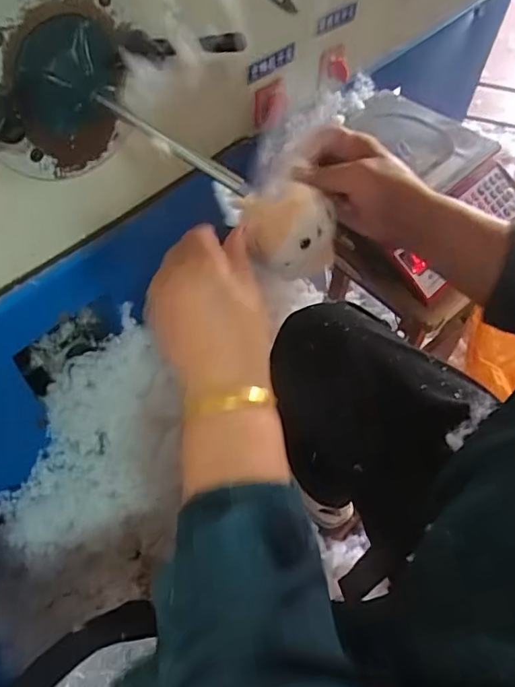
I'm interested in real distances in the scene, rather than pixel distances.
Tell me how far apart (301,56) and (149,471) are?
2.128 feet

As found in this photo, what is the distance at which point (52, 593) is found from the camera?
79.0 centimetres

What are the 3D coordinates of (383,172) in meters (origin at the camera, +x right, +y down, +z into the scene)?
(0.099, -0.135, 0.402)

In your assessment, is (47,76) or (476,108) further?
(476,108)

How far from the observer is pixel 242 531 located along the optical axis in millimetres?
265

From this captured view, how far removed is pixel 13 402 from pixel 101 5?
18.77 inches

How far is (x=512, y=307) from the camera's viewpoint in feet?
1.39

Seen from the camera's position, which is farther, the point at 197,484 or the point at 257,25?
the point at 257,25

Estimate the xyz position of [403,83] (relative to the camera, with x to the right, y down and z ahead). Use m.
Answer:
(0.288, -0.513, 1.000)

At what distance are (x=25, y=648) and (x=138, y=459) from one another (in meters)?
0.30

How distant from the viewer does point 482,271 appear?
48.4cm

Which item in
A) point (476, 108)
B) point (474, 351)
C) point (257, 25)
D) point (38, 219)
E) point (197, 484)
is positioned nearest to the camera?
point (197, 484)

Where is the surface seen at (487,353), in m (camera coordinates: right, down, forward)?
(0.473, 0.021, 1.059)

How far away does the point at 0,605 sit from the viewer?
2.465 feet

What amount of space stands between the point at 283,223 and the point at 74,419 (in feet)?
1.61

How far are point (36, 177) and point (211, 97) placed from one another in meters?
0.24

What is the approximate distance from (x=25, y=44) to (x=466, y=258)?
42.4cm

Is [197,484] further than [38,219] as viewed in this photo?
No

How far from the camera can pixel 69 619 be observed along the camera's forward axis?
76.6cm

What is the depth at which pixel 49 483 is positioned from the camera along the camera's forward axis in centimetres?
77.2

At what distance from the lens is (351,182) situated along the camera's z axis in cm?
40.6

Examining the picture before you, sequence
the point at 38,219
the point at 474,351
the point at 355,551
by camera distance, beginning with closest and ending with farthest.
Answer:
1. the point at 38,219
2. the point at 355,551
3. the point at 474,351

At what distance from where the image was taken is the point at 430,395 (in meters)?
0.51
